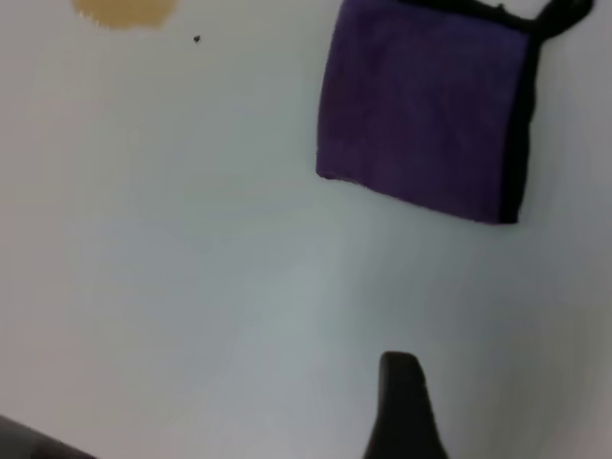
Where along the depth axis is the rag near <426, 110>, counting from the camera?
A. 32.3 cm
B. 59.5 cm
A
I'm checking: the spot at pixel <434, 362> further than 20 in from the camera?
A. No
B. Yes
A
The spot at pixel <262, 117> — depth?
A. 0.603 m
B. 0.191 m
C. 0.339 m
C
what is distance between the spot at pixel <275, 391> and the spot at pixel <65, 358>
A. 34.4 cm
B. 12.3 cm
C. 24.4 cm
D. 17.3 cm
B
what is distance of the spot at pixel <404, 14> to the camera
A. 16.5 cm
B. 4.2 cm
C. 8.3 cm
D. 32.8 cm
D
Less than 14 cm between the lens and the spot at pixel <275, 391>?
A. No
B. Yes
A
